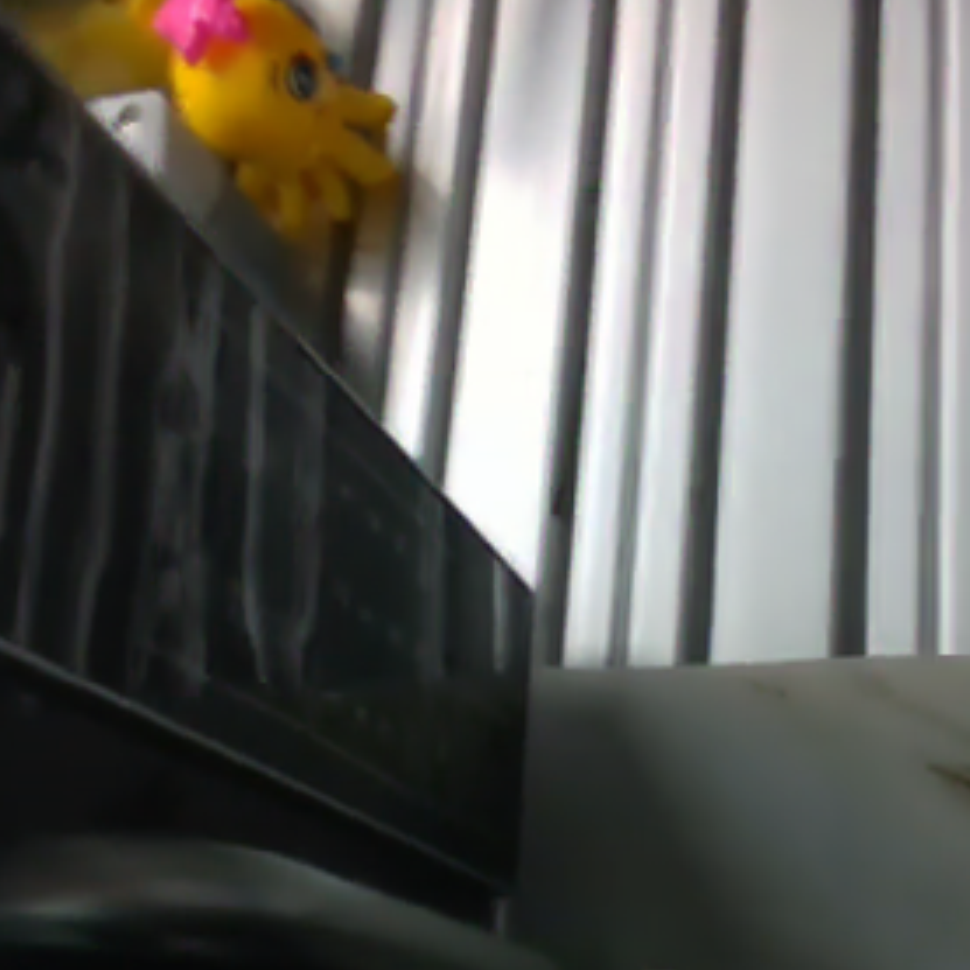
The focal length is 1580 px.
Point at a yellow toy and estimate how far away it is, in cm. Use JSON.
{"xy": [260, 96], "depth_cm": 45.8}
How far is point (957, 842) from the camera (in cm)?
37.2
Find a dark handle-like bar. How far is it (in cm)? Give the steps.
Pixel: (246, 919)
Opposite edges: (245, 965), (261, 854)
Apparent size = √((261 − 245)² + (965 − 854)²) = 112 px
Real size ≈ 1.4 cm
Distance from the camera = focal length × real size ÷ apparent size = 1580 × 1.4 ÷ 112 = 19.8 cm
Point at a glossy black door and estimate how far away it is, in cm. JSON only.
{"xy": [138, 555], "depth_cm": 22.1}
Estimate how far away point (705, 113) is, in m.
0.466
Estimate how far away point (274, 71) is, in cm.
45.8
